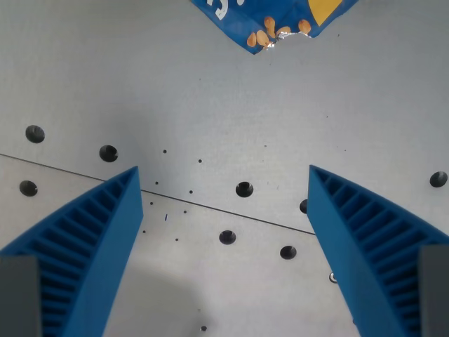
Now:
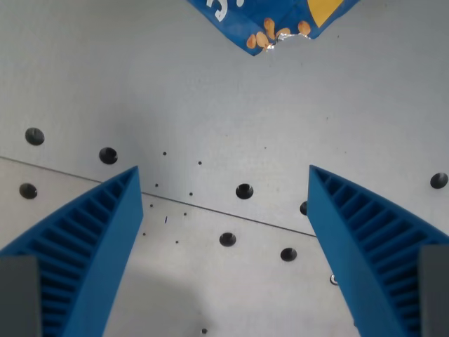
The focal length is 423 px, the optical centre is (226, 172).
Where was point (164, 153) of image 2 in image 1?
[164, 151]
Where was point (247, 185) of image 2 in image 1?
[247, 183]
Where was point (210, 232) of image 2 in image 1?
[210, 230]
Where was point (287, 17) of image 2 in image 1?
[288, 15]
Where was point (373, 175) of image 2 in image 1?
[373, 174]
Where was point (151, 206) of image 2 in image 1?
[151, 203]
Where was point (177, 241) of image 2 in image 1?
[176, 239]
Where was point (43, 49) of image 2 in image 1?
[43, 47]
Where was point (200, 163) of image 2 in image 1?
[200, 161]
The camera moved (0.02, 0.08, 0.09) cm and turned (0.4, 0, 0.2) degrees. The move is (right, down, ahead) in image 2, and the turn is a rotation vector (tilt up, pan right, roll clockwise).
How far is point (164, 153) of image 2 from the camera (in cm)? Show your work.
In image 1: (164, 151)
Lens distortion: small
Without the rotation = (164, 151) rotated by (-0.4, 0, -0.2) degrees = (164, 154)
Shift in y = 154 − 153 = 1 px, too small to triangulate
Depth by eye ≈ 41.7 cm
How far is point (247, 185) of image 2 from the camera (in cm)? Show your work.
In image 1: (247, 183)
Lens distortion: small
Without the rotation = (247, 183) rotated by (-0.4, 0, -0.2) degrees = (247, 186)
Shift in y = 186 − 185 = 1 px, too small to triangulate
Depth by eye ≈ 43.2 cm
